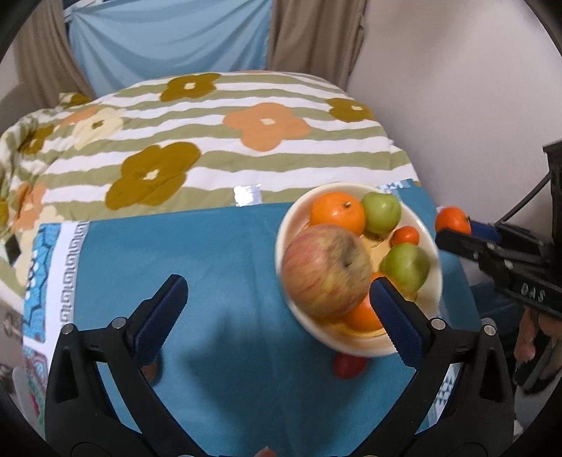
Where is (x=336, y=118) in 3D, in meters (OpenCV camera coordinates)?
(0.221, -0.376, 0.761)

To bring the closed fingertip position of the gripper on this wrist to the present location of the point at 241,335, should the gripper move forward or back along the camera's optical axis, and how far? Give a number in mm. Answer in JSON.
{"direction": "forward", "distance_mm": 45}

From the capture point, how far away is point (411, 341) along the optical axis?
61 millimetres

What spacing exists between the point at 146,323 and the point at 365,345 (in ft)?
0.580

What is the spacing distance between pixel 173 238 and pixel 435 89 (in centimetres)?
97.7

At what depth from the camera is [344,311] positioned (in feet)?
0.446

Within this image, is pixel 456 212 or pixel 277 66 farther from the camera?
pixel 277 66

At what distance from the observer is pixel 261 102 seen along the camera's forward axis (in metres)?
0.750

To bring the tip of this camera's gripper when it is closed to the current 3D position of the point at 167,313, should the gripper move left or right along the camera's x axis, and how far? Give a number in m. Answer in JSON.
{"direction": "left", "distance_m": 0.049}

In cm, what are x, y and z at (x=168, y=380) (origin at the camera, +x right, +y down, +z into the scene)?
(-10.3, 15.4, 13.6)

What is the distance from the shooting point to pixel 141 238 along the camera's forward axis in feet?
0.712

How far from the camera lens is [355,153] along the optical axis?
63.8 cm

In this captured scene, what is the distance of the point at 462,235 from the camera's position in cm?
11.5

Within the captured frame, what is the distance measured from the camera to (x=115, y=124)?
61.1cm

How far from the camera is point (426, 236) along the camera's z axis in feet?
0.743

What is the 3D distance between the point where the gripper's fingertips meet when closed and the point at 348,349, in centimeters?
9.7

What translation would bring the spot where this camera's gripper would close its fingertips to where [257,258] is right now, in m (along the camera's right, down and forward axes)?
(-0.023, 0.010, 0.094)

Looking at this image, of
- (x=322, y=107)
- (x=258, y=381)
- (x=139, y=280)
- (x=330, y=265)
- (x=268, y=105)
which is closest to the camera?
(x=330, y=265)

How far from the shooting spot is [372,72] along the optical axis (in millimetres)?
903

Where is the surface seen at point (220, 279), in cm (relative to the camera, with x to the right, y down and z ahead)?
(-5.9, 6.5, 20.5)

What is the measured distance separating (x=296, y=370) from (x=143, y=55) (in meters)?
1.549

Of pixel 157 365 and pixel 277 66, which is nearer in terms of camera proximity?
pixel 157 365

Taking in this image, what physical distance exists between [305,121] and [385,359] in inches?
28.92

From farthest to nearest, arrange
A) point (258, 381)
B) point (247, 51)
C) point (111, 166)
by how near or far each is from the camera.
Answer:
point (247, 51), point (111, 166), point (258, 381)

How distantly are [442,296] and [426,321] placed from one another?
0.229m

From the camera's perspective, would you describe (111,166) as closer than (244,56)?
Yes

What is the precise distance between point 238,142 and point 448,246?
59.2 centimetres
